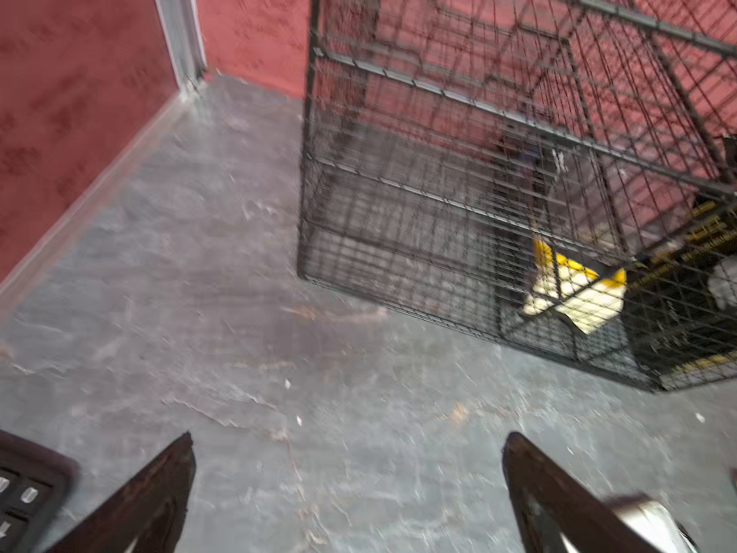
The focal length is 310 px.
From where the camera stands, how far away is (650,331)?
0.355 metres

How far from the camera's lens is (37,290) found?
0.250m

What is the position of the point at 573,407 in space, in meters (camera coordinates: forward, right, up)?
(0.320, 0.200, -0.120)

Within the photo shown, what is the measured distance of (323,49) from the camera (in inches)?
5.52

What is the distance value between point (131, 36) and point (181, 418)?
421mm

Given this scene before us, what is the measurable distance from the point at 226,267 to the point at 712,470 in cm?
50.8

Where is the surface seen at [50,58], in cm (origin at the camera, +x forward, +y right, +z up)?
(27.4, -30.3, 19.4)

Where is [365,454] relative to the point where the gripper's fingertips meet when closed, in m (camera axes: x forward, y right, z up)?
(0.160, 0.004, -0.085)

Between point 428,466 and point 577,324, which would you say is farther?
point 577,324

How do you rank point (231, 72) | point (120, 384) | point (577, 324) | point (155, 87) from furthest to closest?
point (231, 72) → point (155, 87) → point (577, 324) → point (120, 384)

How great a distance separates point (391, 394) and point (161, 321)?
21.3 centimetres

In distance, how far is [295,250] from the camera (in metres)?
0.330

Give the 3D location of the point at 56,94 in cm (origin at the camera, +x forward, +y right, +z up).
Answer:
(28.7, -31.0, 16.9)

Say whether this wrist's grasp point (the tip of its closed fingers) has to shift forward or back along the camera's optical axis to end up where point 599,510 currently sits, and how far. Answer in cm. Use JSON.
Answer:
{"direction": "back", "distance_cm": 2.6}

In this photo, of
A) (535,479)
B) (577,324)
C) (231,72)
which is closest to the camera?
(535,479)

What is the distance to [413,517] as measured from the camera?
9.53 inches

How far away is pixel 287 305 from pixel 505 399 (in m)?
0.226

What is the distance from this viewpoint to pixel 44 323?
9.43 inches

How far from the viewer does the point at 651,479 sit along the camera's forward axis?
0.303 m

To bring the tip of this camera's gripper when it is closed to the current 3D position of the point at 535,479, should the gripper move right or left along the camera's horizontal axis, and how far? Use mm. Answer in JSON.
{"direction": "right", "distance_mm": 49}

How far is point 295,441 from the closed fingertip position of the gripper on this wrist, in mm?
177

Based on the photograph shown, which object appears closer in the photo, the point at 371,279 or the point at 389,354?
the point at 389,354

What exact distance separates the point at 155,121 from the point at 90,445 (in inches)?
16.06

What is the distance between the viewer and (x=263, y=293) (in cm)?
29.8

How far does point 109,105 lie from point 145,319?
0.270 m

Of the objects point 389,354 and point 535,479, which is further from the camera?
point 389,354

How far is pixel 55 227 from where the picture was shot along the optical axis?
31.8 centimetres
